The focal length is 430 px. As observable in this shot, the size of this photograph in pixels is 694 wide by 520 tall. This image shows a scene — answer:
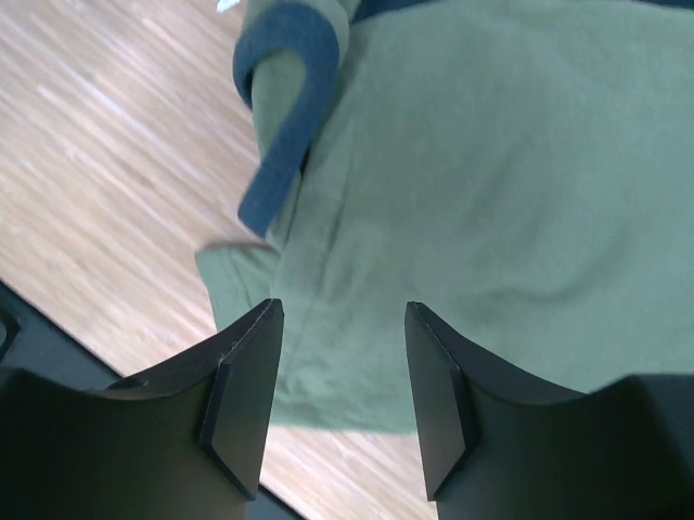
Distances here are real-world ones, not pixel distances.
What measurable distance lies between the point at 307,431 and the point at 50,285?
0.18 m

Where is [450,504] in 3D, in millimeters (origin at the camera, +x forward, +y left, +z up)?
(88, -21, -51)

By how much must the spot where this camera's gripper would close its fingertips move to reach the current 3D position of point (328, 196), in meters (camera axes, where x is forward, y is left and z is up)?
(0.058, 0.007, 0.049)

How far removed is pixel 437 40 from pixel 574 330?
0.15 m

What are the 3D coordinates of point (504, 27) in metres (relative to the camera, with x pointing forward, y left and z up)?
(0.178, -0.066, 0.098)

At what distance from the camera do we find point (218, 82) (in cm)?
22.5

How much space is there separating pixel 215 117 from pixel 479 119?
0.453 ft

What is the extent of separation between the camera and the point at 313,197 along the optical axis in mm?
209

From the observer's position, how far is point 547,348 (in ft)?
0.66

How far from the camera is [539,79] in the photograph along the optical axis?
179 millimetres

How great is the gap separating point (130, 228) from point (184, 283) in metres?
0.04

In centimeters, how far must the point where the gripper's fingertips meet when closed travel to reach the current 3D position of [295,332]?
10.5

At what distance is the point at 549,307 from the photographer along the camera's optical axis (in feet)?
0.64

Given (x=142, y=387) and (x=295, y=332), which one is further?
(x=295, y=332)

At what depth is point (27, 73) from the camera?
0.24 metres

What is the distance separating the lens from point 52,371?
27.4 centimetres

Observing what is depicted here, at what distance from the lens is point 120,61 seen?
229 millimetres

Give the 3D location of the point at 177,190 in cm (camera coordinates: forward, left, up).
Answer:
(24.0, 9.7, 3.9)

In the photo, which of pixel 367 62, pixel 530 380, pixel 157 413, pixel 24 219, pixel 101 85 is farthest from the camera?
pixel 24 219

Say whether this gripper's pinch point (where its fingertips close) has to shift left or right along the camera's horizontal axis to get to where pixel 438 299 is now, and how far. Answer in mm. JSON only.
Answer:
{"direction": "right", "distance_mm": 47}

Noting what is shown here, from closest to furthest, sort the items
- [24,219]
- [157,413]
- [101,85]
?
[157,413], [101,85], [24,219]

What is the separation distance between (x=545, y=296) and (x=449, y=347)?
0.382 ft

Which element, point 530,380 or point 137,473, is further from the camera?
point 530,380

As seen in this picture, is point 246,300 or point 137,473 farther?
point 246,300

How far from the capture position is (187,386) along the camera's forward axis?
0.234 ft

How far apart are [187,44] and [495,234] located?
0.612ft

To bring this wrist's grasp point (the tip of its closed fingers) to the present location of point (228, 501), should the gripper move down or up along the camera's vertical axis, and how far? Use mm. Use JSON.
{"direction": "down", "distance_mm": 33}
